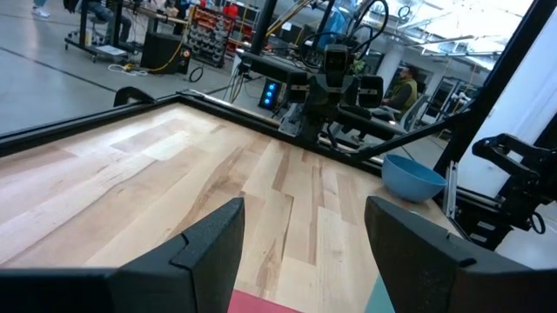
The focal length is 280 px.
**Of the point at (263,30) and the point at (289,282), is the latter farther from the camera? (Y/N)**
N

**What distance separates the point at (291,196) from the camera?**
Roughly 49.5 centimeters

**Which has the larger distance to the camera, the point at (290,66) or the point at (238,14)?**
The point at (238,14)

**Say the depth of the point at (316,296).**
Roughly 30.9 centimeters

**Say the depth of the point at (144,206).**
Roughly 34.8 centimeters

**What's the as-the-crow-flies distance from the point at (263,30) to the point at (290,66)?**
Roughly 19.7 centimeters

